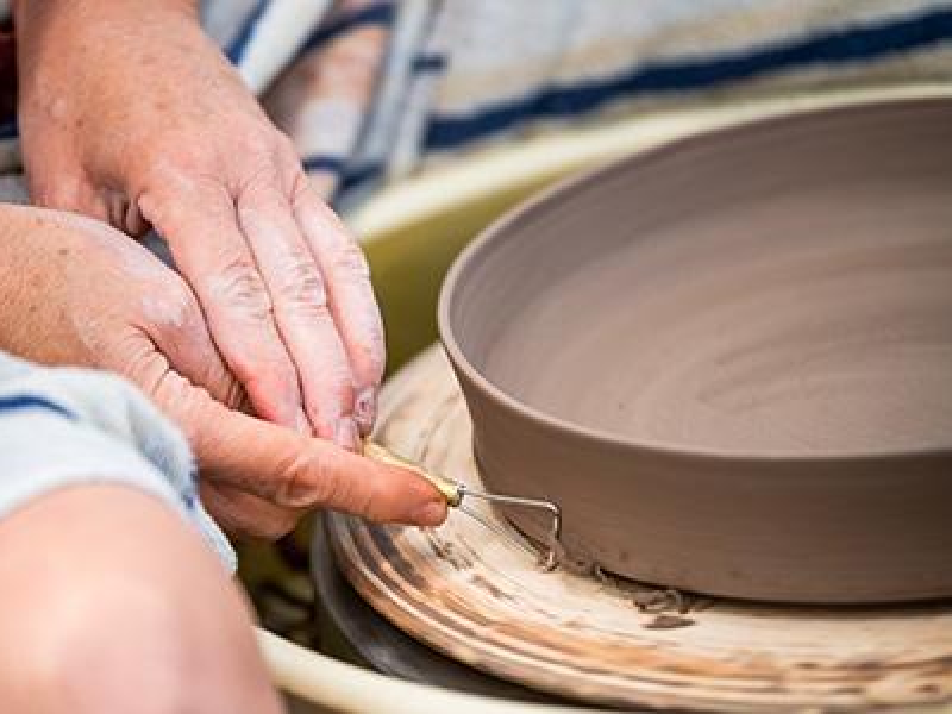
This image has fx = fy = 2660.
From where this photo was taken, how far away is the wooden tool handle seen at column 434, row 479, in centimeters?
~76.8 centimeters
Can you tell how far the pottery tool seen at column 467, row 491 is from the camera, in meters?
~0.777 meters
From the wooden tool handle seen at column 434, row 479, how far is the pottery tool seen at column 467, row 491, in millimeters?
~14 millimeters
